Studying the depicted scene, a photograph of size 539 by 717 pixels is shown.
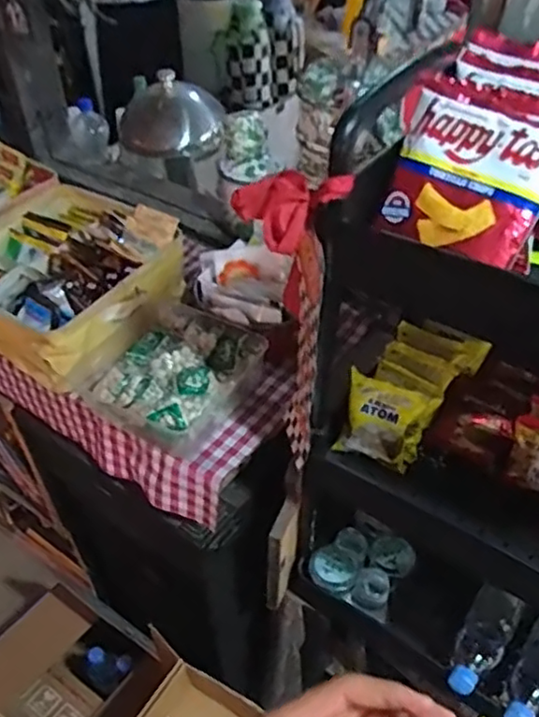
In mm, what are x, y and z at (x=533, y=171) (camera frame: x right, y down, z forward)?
(217, -150, 558)

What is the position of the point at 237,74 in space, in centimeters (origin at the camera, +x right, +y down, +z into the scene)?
(-10.0, -86.8, 215.0)

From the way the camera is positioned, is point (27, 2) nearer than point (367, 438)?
No

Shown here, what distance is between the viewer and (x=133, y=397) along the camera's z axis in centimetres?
80.1

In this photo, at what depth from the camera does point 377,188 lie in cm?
60.9

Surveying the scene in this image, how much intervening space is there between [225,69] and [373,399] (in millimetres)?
1731

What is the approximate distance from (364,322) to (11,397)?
0.579 m

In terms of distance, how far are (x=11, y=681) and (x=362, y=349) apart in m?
0.925

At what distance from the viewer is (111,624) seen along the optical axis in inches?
47.93

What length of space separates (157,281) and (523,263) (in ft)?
1.750

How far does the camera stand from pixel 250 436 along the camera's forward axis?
2.714 ft

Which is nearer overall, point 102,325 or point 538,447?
point 538,447

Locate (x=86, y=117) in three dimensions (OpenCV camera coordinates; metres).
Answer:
(-0.436, -0.563, 1.628)

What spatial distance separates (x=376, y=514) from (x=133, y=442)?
40.1 centimetres

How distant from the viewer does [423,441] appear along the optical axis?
0.813m

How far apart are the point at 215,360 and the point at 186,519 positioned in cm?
22.1

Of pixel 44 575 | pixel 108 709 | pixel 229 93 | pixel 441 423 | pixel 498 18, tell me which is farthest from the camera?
pixel 229 93

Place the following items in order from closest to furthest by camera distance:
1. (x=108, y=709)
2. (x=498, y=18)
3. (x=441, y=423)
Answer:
(x=498, y=18) < (x=441, y=423) < (x=108, y=709)

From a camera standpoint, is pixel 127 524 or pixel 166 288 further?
pixel 127 524

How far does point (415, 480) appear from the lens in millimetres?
786

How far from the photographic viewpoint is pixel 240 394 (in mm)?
871

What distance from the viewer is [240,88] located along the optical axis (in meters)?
2.194

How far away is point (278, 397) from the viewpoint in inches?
34.47
